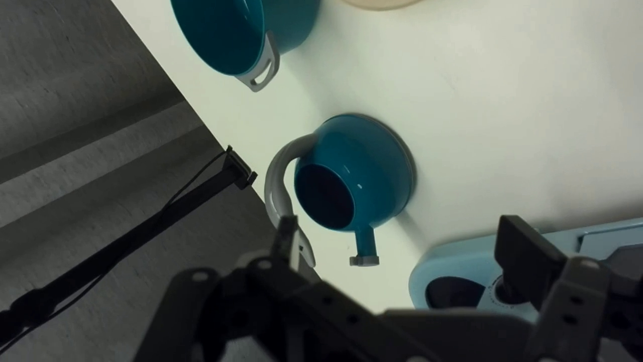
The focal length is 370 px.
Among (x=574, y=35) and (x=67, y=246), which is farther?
(x=67, y=246)

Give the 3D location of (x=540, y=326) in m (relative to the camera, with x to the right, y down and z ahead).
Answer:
(0.047, 0.031, 0.079)

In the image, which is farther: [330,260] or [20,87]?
[20,87]

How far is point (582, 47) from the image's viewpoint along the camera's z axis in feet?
0.77

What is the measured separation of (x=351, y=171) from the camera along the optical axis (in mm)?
326

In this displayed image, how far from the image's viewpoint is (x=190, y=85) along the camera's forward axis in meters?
0.52

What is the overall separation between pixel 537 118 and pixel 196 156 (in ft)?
2.35

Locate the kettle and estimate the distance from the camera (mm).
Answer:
[371,166], 329 mm

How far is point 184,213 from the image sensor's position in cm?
49.5

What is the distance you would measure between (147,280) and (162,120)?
0.30 metres

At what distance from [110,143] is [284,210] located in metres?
0.46

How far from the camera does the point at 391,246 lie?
436 mm

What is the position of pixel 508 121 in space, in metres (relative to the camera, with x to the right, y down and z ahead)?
(0.144, -0.046, 0.285)

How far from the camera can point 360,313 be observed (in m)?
0.09

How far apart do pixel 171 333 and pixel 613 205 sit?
31.2 cm

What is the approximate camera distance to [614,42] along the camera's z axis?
0.23 metres

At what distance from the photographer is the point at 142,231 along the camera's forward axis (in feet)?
1.50

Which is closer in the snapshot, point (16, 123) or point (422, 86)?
point (422, 86)
